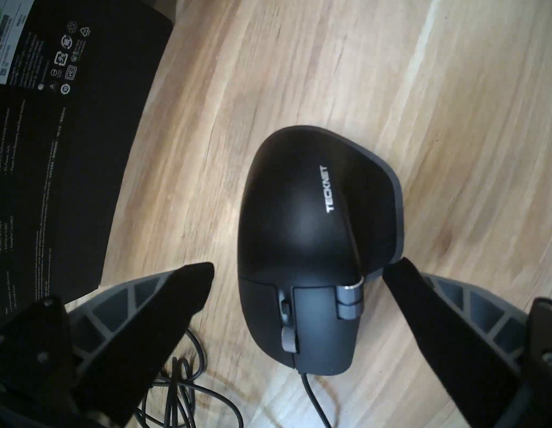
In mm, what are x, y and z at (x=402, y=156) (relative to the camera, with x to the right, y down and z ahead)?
(61, -28, 120)

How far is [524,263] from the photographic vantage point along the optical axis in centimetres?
10.7

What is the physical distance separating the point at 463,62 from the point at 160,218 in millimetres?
195

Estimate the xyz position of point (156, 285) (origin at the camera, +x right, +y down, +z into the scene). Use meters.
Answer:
(-0.038, 0.023, 0.084)

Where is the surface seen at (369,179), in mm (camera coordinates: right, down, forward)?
(41, -15, 111)

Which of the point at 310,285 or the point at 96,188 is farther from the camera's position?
the point at 96,188

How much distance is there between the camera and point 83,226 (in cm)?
16.7

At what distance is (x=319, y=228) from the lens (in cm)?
9.5

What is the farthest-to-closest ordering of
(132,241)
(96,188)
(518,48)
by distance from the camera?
(132,241) > (96,188) > (518,48)

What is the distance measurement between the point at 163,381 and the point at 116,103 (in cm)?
20.4

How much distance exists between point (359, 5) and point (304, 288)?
0.137m

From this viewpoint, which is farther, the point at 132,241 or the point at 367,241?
the point at 132,241

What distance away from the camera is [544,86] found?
90 mm

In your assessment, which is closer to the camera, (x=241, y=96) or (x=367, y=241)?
(x=367, y=241)

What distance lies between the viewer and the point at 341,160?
10.6 cm

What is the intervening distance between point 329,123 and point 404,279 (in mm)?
82

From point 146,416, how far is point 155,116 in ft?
0.819

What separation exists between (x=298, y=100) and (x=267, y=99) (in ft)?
0.058

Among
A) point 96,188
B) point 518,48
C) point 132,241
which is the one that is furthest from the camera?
point 132,241

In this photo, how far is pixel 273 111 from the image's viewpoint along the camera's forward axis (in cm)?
13.7

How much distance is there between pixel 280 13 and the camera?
12.7 cm

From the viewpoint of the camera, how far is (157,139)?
16.5 cm

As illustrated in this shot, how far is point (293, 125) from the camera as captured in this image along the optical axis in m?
0.135
